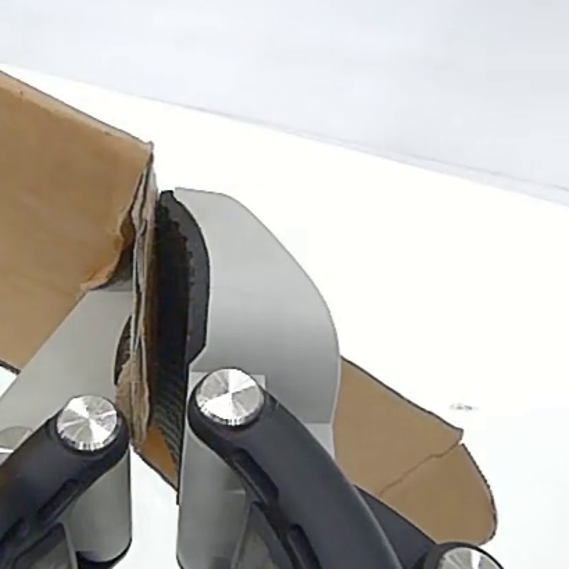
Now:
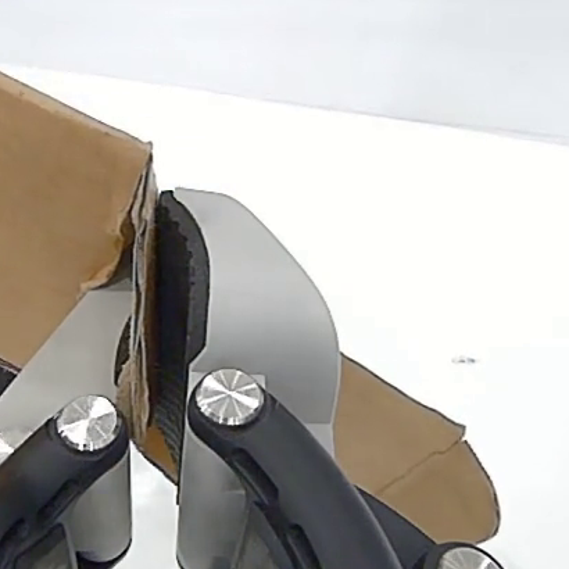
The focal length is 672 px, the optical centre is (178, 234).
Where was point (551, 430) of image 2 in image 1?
[540, 480]
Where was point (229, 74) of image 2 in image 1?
[219, 88]
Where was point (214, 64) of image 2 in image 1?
[204, 77]
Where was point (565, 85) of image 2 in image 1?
[545, 131]
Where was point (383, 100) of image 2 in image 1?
[369, 129]
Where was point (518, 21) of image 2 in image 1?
[504, 64]
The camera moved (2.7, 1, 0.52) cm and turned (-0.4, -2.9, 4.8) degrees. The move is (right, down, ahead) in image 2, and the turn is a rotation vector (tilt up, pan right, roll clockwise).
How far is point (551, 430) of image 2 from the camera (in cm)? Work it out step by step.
In image 1: (540, 480)
Lens distortion: too large to triangulate
Estimated depth ≈ 28.6 cm
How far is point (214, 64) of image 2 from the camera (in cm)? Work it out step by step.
In image 1: (204, 77)
Lens distortion: small
Corrected for the turn = (204, 77) rotated by (0.4, 2.9, -4.8) degrees = (225, 69)
Parallax in x = 225 - 214 = 11 px
Pixels from centre = 225 - 178 = 47 px
Depth = (focal length * move right - pixels from centre * move ahead) / parallax = (672 * 2.7 - 47 * 0.52) / 11 = (1814.4 - 24.44) / 11 = 1789.96 / 11 = 162.7 cm
